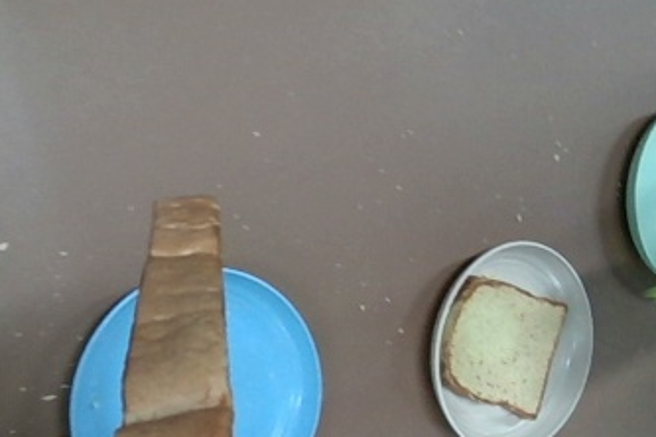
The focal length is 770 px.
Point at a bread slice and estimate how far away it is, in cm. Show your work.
Location: (505, 329)
Edge pixels: (484, 400), (516, 288)
Apparent size = √((516 − 484)² + (400 − 288)²) = 116 px
Physical size ≈ 10.4 cm
Depth = focal length × physical size / apparent size = 770 × 10.4 / 116 = 69.0 cm
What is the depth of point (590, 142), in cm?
74.5
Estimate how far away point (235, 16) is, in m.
0.56
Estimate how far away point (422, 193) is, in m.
0.66
